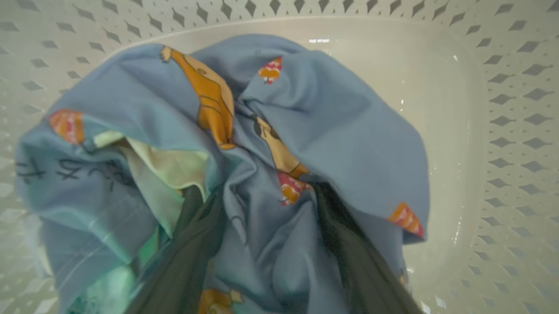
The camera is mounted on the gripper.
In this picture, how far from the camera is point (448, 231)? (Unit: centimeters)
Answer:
The depth is 12.7 centimeters.
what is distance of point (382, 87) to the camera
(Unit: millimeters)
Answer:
Roughly 126 millimeters.
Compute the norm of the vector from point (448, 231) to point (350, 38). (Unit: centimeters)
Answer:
Roughly 12.8 centimeters.
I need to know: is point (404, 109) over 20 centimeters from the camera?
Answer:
no
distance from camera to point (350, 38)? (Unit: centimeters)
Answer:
The depth is 11.1 centimeters.
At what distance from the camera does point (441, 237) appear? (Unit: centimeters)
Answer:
About 12.9 centimeters from the camera.
